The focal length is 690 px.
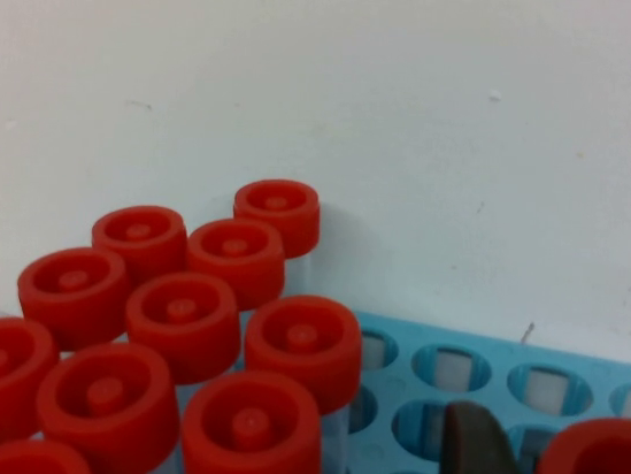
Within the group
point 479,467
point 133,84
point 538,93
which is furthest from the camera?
point 133,84

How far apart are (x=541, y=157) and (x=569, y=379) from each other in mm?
71

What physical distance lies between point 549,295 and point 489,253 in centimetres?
2.3

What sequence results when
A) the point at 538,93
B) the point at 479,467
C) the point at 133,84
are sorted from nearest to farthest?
the point at 479,467
the point at 538,93
the point at 133,84

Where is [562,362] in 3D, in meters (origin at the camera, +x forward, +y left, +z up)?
(0.223, -0.078, -0.040)

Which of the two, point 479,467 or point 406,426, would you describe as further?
point 406,426

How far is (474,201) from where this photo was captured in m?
0.217

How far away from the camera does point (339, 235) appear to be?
237 mm

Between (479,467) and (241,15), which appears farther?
(241,15)

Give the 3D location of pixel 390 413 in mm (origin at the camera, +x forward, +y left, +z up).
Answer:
(199, -21, -51)

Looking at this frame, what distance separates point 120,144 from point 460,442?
0.189 metres

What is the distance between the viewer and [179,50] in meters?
0.225

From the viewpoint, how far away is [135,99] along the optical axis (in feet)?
0.786

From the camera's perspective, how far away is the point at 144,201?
25.8 cm

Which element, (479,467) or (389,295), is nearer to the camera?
(479,467)

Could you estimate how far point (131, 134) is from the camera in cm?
24.7

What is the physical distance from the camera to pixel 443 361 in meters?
0.231

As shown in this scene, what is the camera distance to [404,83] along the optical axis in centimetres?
20.7

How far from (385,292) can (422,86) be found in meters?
0.073

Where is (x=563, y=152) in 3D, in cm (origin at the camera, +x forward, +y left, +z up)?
(20.1, -7.0, 2.4)

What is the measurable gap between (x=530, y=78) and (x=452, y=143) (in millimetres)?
28

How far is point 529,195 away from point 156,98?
125 mm

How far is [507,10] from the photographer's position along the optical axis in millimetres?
190
